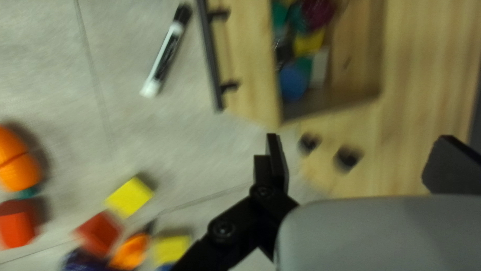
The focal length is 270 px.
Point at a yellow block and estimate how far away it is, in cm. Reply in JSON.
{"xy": [134, 194], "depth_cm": 33.6}
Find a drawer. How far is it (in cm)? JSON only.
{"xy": [236, 20], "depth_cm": 26.2}
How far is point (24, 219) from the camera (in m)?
0.286
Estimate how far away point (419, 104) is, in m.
0.325
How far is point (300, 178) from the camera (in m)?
0.497
